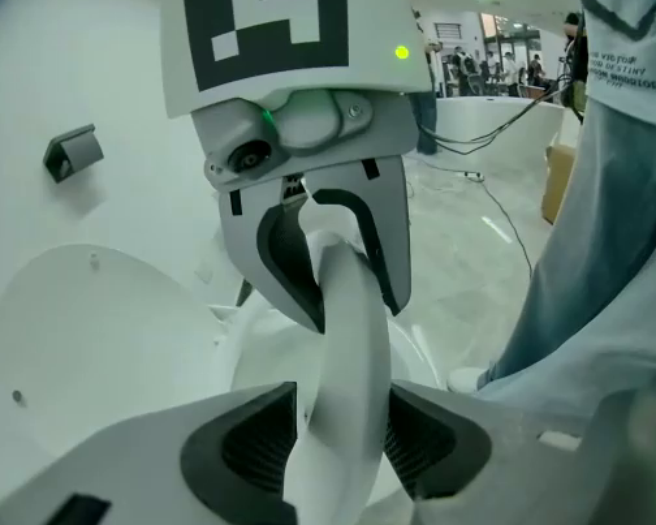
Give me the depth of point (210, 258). About 37.0 in.
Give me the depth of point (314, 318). About 5.5 in.
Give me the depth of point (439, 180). About 52.7 in.
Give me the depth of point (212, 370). About 13.1 in.
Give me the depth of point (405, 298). About 5.2 in.
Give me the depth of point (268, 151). About 4.0 in.
